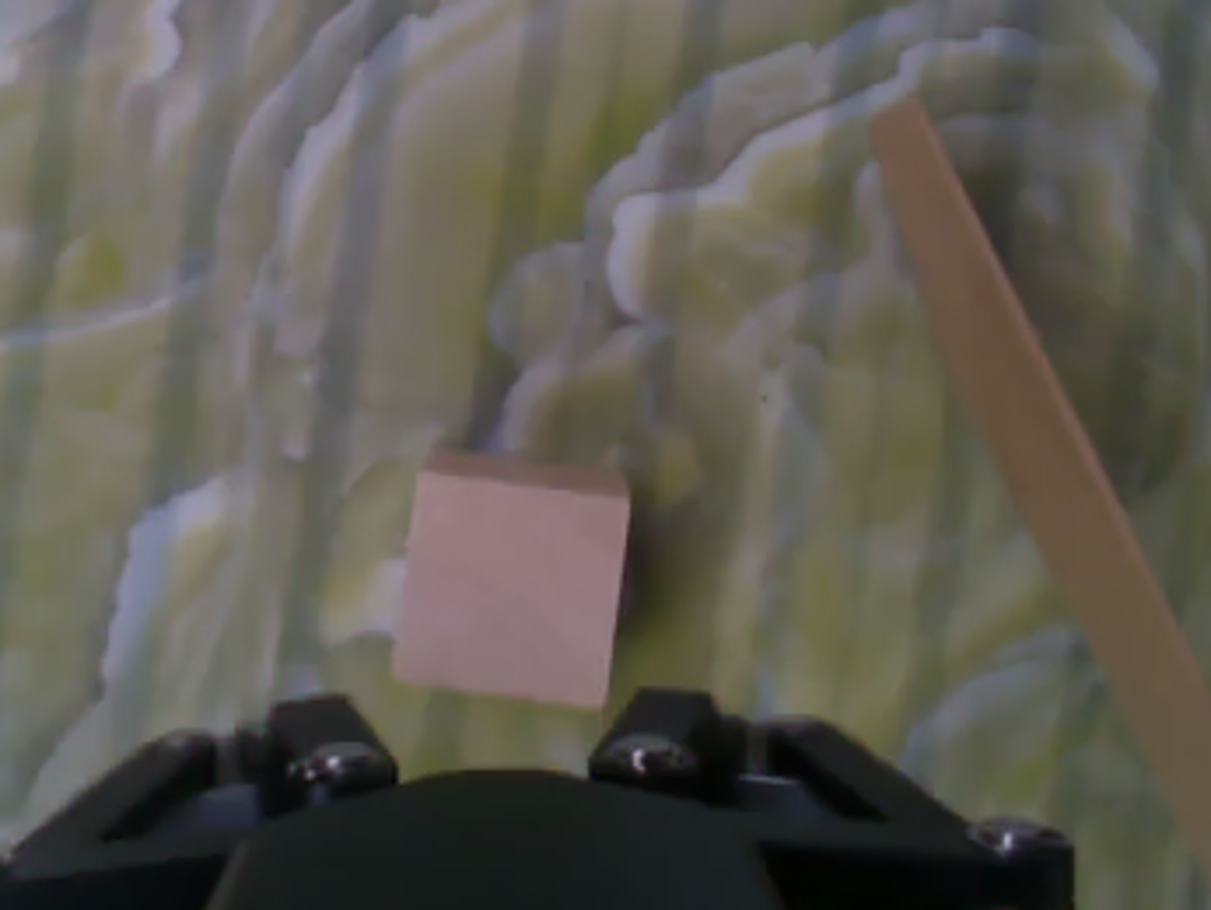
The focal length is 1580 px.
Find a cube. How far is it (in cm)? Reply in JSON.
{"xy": [516, 582], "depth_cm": 35.7}
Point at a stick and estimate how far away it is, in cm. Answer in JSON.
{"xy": [1058, 488], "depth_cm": 33.4}
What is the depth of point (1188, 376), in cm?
39.8
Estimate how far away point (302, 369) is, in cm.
40.0
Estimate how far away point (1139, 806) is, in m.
0.400
